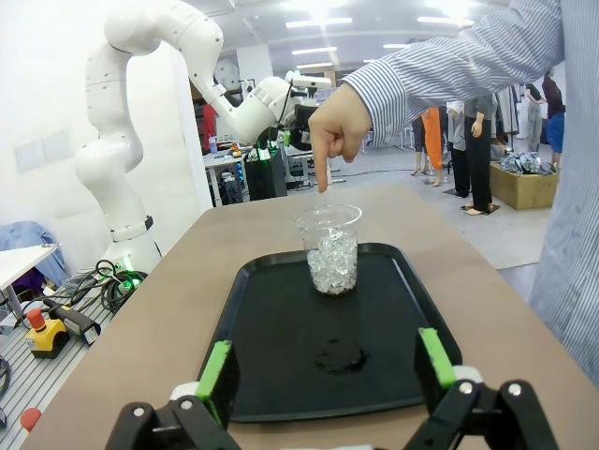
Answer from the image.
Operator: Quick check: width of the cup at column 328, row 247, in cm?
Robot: 6.6 cm or so.
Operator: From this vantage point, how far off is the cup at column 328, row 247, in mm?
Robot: The camera is 409 mm from the cup at column 328, row 247.
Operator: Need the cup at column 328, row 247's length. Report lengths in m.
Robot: 0.115 m, roughly.
